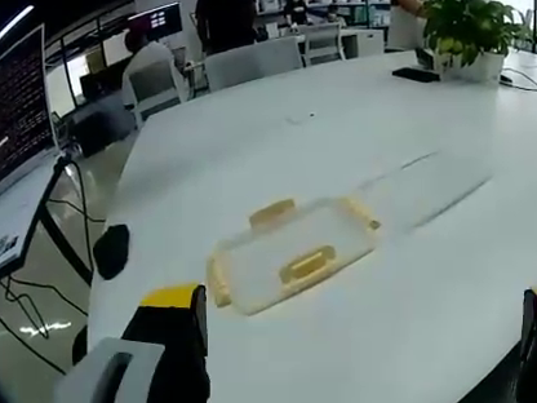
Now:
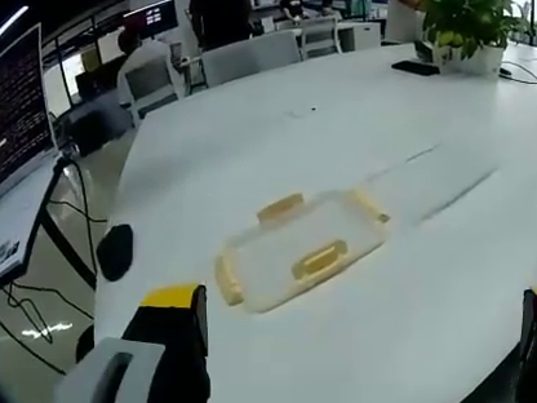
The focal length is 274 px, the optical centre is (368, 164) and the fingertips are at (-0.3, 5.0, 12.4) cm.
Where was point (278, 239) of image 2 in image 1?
[269, 243]
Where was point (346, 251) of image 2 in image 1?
[334, 256]
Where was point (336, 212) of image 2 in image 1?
[329, 218]
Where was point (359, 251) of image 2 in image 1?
[349, 257]
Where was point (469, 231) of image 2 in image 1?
[462, 239]
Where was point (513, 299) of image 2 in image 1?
[510, 303]
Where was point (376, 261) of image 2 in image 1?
[367, 267]
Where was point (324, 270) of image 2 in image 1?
[313, 275]
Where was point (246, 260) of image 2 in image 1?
[237, 263]
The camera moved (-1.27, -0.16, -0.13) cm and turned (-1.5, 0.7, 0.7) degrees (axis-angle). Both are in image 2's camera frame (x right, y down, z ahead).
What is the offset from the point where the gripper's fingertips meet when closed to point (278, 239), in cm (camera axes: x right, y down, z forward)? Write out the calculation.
Same point in image 1: (269, 243)
Lens distortion: too large to triangulate
Estimated depth ≈ 29.9 cm
Right of the camera ≈ -10.5 cm
Down from the camera ≈ 8.8 cm
Offset = (right, down, depth) − fingertips = (-10.5, 8.8, 29.9) − (-0.3, 5.0, 12.4) = (-10.2, 3.8, 17.5) cm
Between the fingers? no
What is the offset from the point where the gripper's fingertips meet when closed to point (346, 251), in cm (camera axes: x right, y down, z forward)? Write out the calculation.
Same point in image 1: (334, 256)
Lens distortion: small
With the camera's turn undone = (334, 256) rotated by (1.5, -0.7, -0.7) degrees = (332, 249)
Shift in x = 332 − 346 = -14 px
Pixels from centre = 332 − 368 = -36 px
Depth = (focal length × move right − pixels from centre × move ahead) ÷ shift = (274 × (-1.27) − (-36) × (-0.13)) ÷ (-14) = (-347.98 − 4.68) ÷ (-14) = -352.66 ÷ (-14) = 25.2 cm
Right of the camera ≈ -2.1 cm
Down from the camera ≈ 8.3 cm
Offset = (right, down, depth) − fingertips = (-2.1, 8.3, 25.2) − (-0.3, 5.0, 12.4) = (-1.8, 3.3, 12.8) cm
Between the fingers? no
